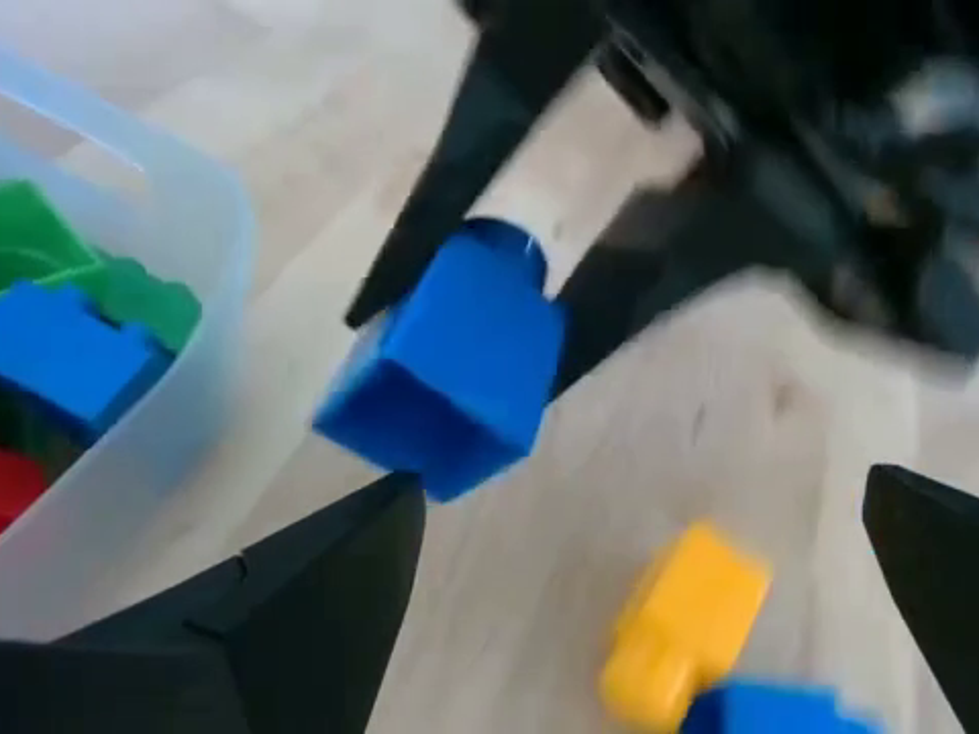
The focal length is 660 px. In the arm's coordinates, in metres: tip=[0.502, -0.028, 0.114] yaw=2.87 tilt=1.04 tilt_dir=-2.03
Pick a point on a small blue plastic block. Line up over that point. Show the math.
Small blue plastic block: at (80, 363)
Going straight down, the gripper lands at: (491, 667)
Offset right in the image ≈ -0.109 m
Offset up in the image ≈ 0.038 m
Image right, in the arm's axes = (cos(yaw), sin(yaw)) = (cos(2.87), sin(2.87)) = (-0.963, 0.268)
Image up, in the arm's axes = (-sin(yaw), cos(yaw)) = (-0.268, -0.963)
Move = offset right × image right + offset up × image up = -0.109 × (-0.963, 0.268) + 0.038 × (-0.268, -0.963) = (0.095, -0.066) m
New position = tip + move = (0.502, -0.028) + (0.095, -0.066) = (0.597, -0.094) m
Distance to move = √(0.095² + (-0.066)²) = 0.116 m
Lined up already (within 0.02 m)? 0.116 ≥ 0.02, so no
